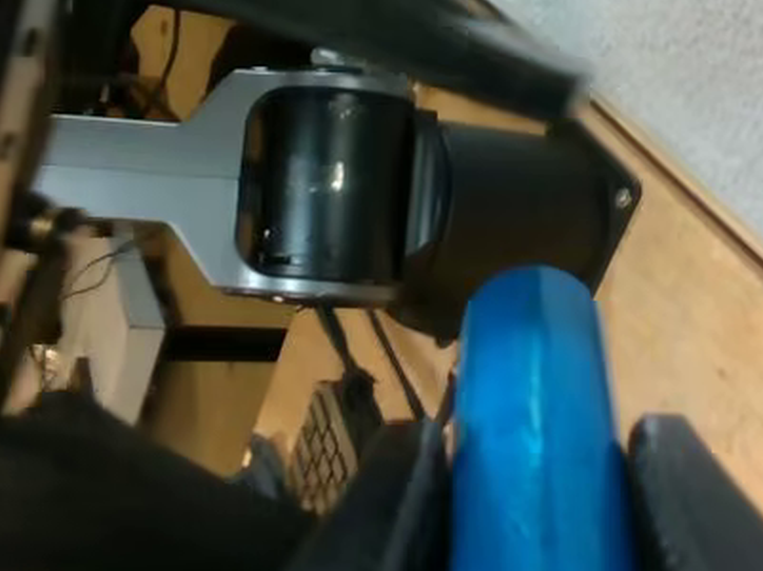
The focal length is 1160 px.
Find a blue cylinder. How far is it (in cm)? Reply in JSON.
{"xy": [541, 533], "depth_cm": 9.1}
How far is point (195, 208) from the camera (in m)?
0.470
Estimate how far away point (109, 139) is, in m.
0.465
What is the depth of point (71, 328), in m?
1.324
